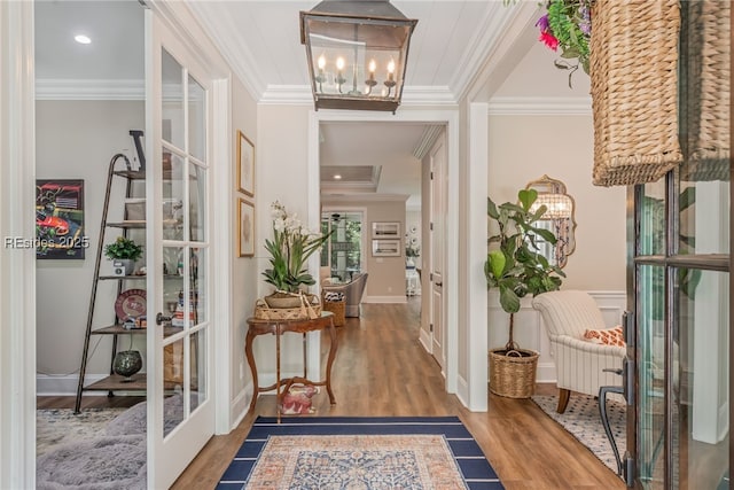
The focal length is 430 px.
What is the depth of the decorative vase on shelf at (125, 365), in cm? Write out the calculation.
Endpoints: (128, 350), (127, 382)
Real size ~ 24.9 cm
Size in pixels = sqrt((128 - 127)**2 + (382 - 350)**2) = 32 px
Depth = focal length * real size / size in pixels = 430 * 24.9 / 32 = 334.6 cm
